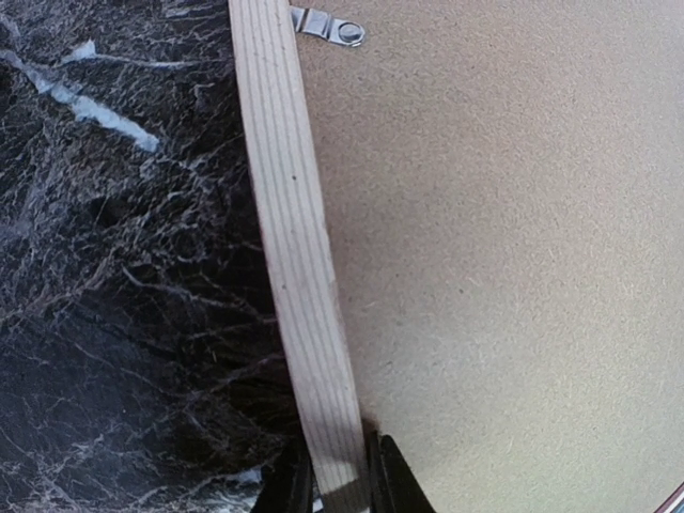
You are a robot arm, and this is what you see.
Q1. Would the small silver metal turn clip remain out ahead of the end effector after it moves 60 millimeters forward?
A1. No.

Q2. teleop check: sideways distance from claw to the small silver metal turn clip (millimetres)? Reply in plain English.
A2. Just about 7 millimeters left.

Q3. Going by the picture from the wrist, should the gripper shift up or shift down to point at the small silver metal turn clip? Reply in plain English.
A3. Camera frame says up.

